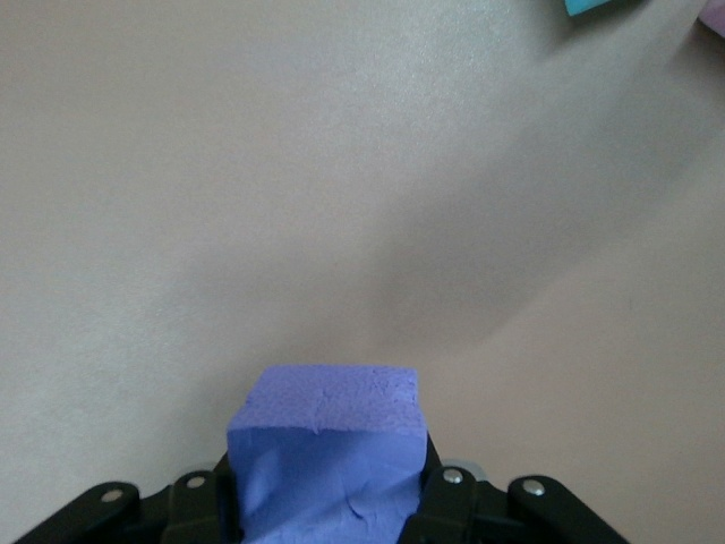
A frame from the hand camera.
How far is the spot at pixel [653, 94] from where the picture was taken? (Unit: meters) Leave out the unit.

0.255

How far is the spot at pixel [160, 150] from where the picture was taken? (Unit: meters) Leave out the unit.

0.248

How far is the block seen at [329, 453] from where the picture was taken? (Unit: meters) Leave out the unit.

0.111

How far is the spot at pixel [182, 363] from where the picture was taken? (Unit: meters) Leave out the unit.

0.271

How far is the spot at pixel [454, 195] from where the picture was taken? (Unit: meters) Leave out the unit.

0.260

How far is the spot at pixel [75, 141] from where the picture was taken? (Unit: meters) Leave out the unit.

0.245

